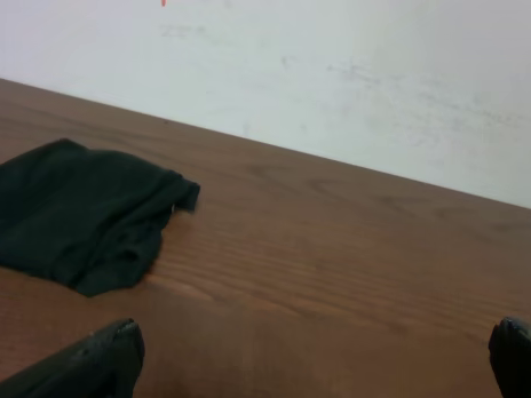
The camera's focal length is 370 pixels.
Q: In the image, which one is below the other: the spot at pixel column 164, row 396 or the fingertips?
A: The spot at pixel column 164, row 396.
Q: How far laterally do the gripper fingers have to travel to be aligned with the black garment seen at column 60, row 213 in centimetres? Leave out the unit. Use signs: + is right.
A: -21.7
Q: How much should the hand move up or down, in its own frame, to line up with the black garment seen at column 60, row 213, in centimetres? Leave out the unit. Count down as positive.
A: 6.8
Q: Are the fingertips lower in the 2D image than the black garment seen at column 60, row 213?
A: Yes.
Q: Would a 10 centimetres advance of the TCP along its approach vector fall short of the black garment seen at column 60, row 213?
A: Yes.
